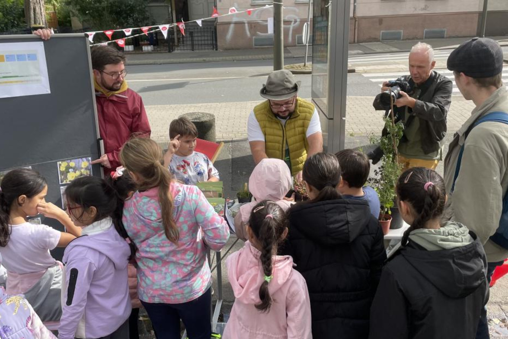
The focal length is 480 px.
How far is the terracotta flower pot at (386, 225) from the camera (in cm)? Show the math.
Edges: (387, 213), (384, 235)
Real size ≈ 15.6 cm
Size in pixels = √((387 − 384)² + (235 − 213)²) = 22 px
Depth = focal length × real size / size in pixels = 480 × 15.6 / 22 = 340.4 cm
